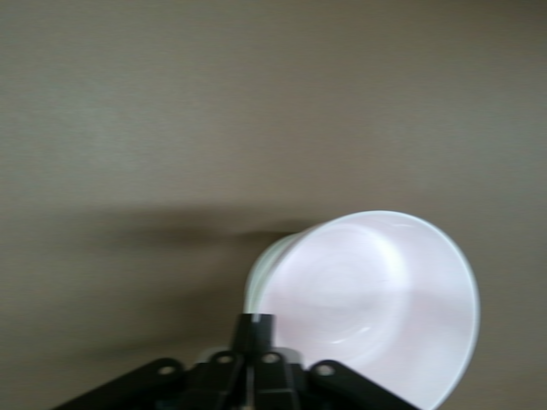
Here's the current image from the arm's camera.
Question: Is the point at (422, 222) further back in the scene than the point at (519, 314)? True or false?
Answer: false

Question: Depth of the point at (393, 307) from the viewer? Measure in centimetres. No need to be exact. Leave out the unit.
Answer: 21

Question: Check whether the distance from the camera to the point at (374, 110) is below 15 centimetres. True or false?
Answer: false

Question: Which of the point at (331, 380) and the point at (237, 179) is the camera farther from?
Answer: point at (237, 179)

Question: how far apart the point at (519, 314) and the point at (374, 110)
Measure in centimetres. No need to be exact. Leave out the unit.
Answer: 30

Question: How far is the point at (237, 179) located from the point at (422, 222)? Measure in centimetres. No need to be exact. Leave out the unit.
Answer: 14

